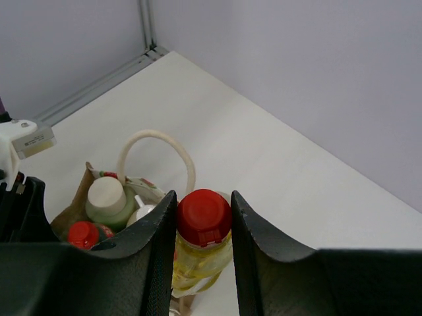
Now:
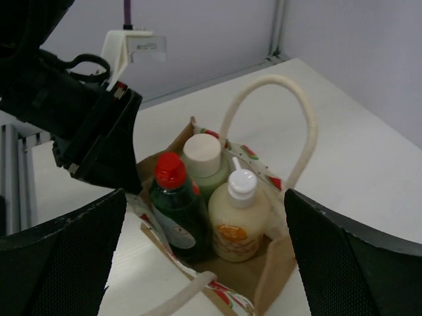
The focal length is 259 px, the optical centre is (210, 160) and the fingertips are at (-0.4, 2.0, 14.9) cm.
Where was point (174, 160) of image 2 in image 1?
[84, 228]
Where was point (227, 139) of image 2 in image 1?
[125, 176]
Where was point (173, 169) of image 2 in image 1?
[85, 237]
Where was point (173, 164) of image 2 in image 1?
[84, 233]
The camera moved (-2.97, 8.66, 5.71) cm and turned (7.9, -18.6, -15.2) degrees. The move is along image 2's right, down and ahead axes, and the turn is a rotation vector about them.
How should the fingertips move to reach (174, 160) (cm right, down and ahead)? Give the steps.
Match in image 1: (84, 228)
Lens distortion: small
Without the rotation = (84, 228) rotated by (-7.9, 18.6, 15.2) degrees = (157, 235)
Shift in y = 235 - 160 = 75 px
Pixels from centre = 235 - 160 = 75 px
Depth = (focal length * move down - pixels from centre * move ahead) / shift = (259 * 8.66 - 75 * 5.71) / 75 = (2242.94 - 428.25) / 75 = 1814.69 / 75 = 24.2 cm
Right of the camera = (x - centre x) * depth / focal length = (174 - 210) * 24.2 / 259 = -3.4 cm
Down from the camera = (y - centre y) * depth / focal length = (160 - 160) * 24.2 / 259 = 0.0 cm
Offset = (right, down, depth) - fingertips = (-3.4, 0.0, 24.2) - (-0.4, 2.0, 14.9) = (-3.0, -2.0, 9.3) cm
Would the fingertips close on that exact spot? no
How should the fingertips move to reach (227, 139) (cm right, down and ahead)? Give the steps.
Match in image 1: (125, 176)
Lens distortion: small
Without the rotation = (125, 176) rotated by (-7.9, 18.6, 15.2) degrees = (205, 199)
Shift in y = 199 - 139 = 60 px
Pixels from centre = 199 - 160 = 39 px
Depth = (focal length * move down - pixels from centre * move ahead) / shift = (259 * 8.66 - 39 * 5.71) / 60 = (2242.94 - 222.69) / 60 = 2020.25 / 60 = 33.7 cm
Right of the camera: about 2.1 cm
Down from the camera: about -2.6 cm
Offset = (right, down, depth) - fingertips = (2.1, -2.6, 33.7) - (-0.4, 2.0, 14.9) = (2.5, -4.6, 18.8) cm
Would the fingertips close on that exact spot? no
